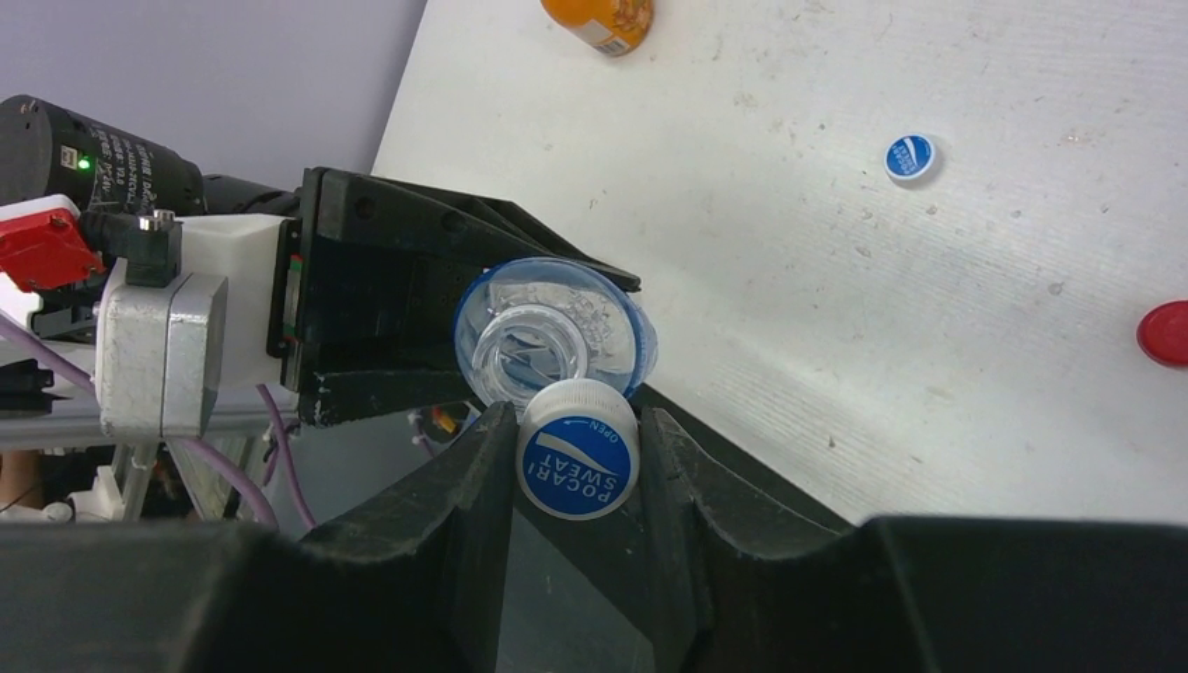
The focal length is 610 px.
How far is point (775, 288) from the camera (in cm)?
42.6
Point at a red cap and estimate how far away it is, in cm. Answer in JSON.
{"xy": [1163, 335], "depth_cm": 29.2}
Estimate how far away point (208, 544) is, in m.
0.033
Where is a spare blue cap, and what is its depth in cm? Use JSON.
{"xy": [912, 157], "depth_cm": 36.2}
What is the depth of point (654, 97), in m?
0.502
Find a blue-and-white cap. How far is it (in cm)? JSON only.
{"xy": [577, 467], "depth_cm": 13.3}
